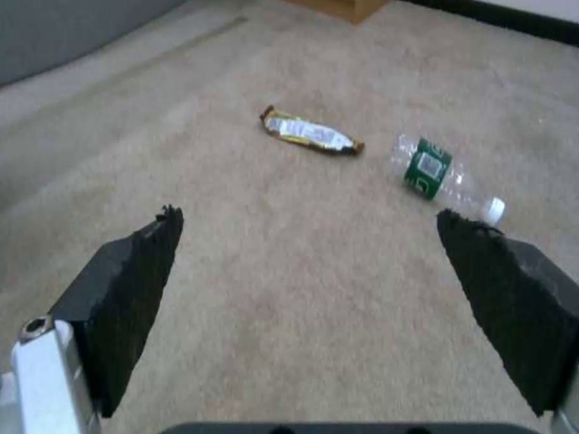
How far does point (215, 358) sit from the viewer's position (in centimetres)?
34.6

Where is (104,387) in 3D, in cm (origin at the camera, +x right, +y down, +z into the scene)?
(-4.6, 3.2, 7.7)

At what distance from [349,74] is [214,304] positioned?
60.2 cm

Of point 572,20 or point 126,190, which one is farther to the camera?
point 572,20

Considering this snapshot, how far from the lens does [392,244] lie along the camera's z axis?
0.462 meters

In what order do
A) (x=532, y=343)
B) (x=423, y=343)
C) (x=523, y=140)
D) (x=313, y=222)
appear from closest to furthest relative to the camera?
1. (x=532, y=343)
2. (x=423, y=343)
3. (x=313, y=222)
4. (x=523, y=140)

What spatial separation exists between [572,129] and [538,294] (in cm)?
83.2

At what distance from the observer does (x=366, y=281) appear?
0.419 m

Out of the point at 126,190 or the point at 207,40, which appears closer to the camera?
the point at 126,190

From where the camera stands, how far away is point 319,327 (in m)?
0.375

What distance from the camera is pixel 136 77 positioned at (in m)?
0.741

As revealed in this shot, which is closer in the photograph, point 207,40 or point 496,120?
point 496,120

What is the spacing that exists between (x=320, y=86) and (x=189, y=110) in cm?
31.2

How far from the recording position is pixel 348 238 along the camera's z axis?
465 mm

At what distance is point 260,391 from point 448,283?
0.897 feet

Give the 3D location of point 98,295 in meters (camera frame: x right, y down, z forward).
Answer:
(-0.048, 0.015, 0.078)

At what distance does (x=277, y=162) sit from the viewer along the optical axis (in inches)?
22.30

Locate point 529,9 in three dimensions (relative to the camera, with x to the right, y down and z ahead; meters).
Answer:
(0.774, -0.503, 1.019)

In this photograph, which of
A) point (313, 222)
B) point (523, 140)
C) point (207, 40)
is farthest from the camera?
point (207, 40)

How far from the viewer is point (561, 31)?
3.275 feet

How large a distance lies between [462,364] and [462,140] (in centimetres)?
40.6

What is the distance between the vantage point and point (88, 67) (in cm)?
75.9

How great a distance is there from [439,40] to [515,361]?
1.075m
